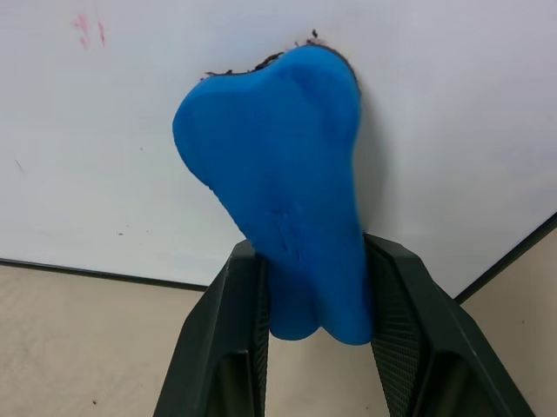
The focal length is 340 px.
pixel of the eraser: 284,175
